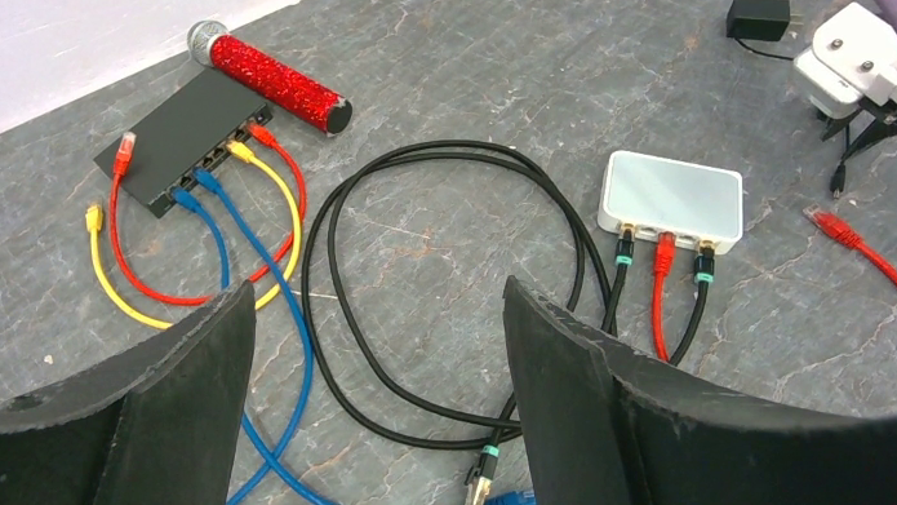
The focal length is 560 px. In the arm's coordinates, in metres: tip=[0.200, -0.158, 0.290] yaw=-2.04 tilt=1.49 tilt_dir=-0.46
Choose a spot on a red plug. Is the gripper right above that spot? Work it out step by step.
Red plug: at (833, 226)
Going straight down, the gripper lands at: (447, 488)
Error right in the picture ≈ 0.310 m
Error up in the picture ≈ 0.173 m
Picture right, in the arm's axes = (cos(yaw), sin(yaw)) = (cos(-2.04), sin(-2.04)) = (-0.452, -0.892)
Picture up, in the arm's axes = (-sin(yaw), cos(yaw)) = (0.892, -0.452)
Move = error right × picture right + error up × picture up = 0.310 × (-0.452, -0.892) + 0.173 × (0.892, -0.452) = (0.014, -0.355) m
New position = tip + move = (0.200, -0.158) + (0.014, -0.355) = (0.214, -0.513) m
Length of the move = √(0.014² + (-0.355)²) = 0.355 m
Lined up (within 0.02 m)? 0.355 ≥ 0.02, so no
